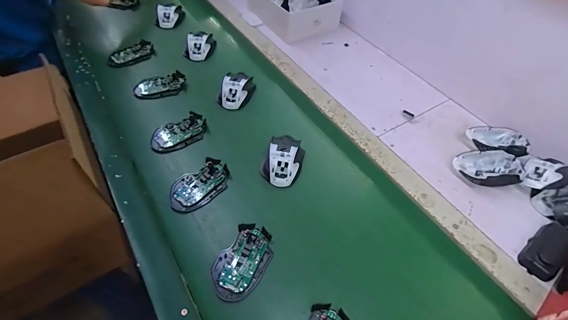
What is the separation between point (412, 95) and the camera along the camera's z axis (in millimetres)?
756

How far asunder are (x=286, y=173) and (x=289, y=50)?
16.10 inches

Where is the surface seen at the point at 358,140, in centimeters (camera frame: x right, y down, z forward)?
(15.9, -4.1, 64.9)

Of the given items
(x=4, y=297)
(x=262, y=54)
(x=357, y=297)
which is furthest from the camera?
(x=262, y=54)

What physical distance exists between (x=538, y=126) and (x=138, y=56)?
1019 millimetres

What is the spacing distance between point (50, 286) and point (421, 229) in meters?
0.748

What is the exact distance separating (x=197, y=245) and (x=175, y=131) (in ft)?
0.835

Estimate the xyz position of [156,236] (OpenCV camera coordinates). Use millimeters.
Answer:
(-208, 124, 500)

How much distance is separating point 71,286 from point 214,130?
0.479 meters

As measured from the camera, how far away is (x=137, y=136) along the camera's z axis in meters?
0.626

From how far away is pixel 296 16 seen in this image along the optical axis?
818mm

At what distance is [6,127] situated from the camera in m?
0.716

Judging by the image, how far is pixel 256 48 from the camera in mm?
845

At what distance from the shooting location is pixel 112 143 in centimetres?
61.4

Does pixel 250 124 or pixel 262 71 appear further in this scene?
pixel 262 71

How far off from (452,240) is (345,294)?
0.202 meters

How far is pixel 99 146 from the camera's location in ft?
1.980

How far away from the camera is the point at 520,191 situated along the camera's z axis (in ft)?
1.908

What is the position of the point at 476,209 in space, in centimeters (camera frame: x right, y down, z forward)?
(35.1, 9.0, 55.9)

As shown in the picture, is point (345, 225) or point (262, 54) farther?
point (262, 54)

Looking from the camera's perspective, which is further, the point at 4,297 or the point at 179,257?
the point at 4,297

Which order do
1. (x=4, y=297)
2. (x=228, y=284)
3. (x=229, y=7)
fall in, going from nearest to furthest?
(x=228, y=284) < (x=4, y=297) < (x=229, y=7)

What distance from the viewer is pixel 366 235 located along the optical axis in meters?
0.533
